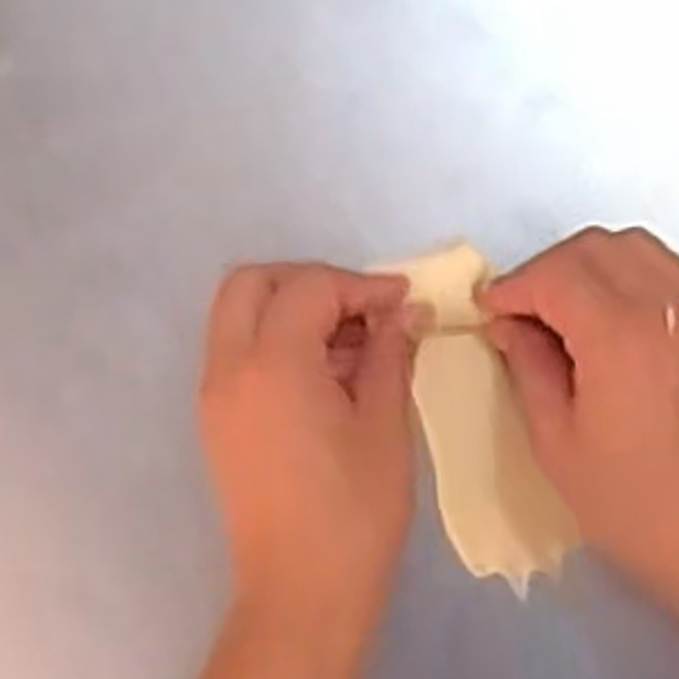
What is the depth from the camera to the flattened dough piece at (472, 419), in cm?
56.5
